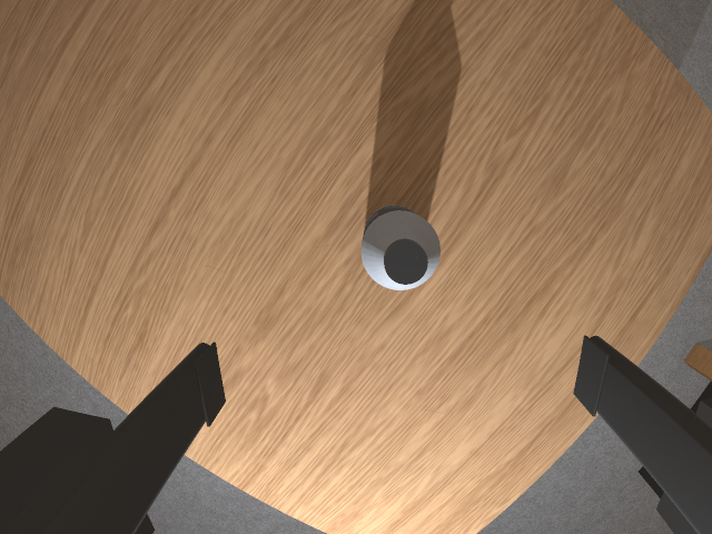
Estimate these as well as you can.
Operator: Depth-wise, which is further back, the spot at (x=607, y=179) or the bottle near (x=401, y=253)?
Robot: The spot at (x=607, y=179), it's more distant.
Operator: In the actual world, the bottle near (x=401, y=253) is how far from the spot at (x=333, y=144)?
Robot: Estimated: 0.190 m.
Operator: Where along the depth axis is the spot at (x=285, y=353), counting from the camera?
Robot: Looks like 0.453 m.
